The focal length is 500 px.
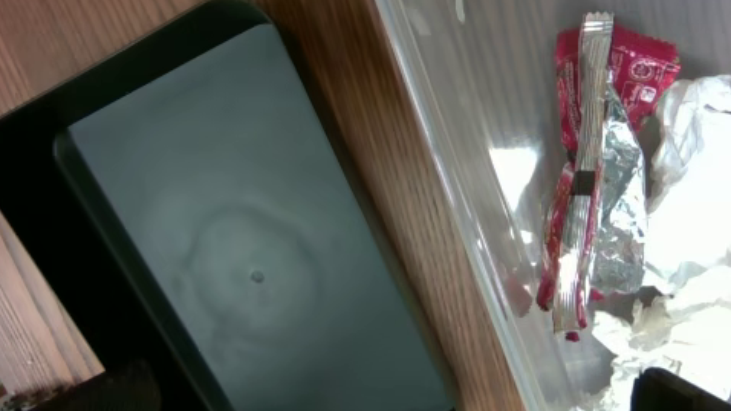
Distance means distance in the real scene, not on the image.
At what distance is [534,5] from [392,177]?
109 mm

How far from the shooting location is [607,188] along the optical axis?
19.2cm

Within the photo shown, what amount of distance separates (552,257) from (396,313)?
0.113 meters

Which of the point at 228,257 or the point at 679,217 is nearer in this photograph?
the point at 679,217

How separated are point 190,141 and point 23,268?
0.527 ft

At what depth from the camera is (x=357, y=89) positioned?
0.845 feet

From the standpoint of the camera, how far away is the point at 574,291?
0.195 meters

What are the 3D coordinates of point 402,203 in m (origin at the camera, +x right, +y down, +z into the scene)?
(0.021, -0.001, 0.271)

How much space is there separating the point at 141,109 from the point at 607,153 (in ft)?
0.795

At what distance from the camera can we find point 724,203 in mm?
205

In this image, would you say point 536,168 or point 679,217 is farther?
point 536,168

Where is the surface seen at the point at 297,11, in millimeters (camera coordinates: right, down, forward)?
(-34, -97, 253)

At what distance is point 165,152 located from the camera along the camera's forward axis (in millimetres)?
290

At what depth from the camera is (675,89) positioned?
19.0 centimetres

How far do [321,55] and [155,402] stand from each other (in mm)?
196

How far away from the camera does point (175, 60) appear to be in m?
0.265

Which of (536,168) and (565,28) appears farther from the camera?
(536,168)

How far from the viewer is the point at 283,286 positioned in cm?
30.1

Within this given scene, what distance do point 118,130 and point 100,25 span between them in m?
0.057

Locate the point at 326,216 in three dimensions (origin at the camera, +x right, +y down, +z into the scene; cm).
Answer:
(-2.2, 0.6, 28.2)

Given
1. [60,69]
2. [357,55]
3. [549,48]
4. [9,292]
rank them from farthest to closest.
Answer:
[9,292], [60,69], [357,55], [549,48]

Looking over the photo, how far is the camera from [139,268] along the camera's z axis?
31.8cm

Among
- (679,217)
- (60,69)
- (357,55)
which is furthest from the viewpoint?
(60,69)
